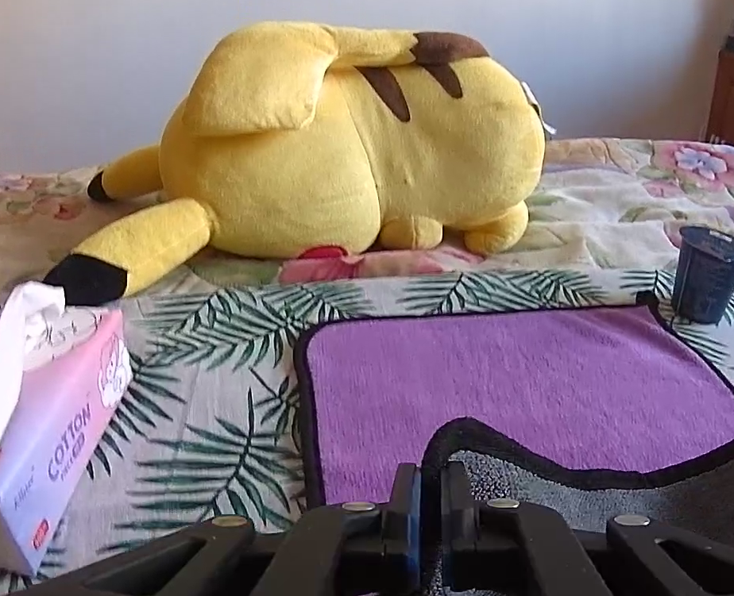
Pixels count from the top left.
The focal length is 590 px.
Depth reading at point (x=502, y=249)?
61.1 centimeters
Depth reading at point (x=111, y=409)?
31.9 centimeters
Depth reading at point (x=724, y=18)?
151.1 centimeters
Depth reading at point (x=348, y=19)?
143.4 centimeters
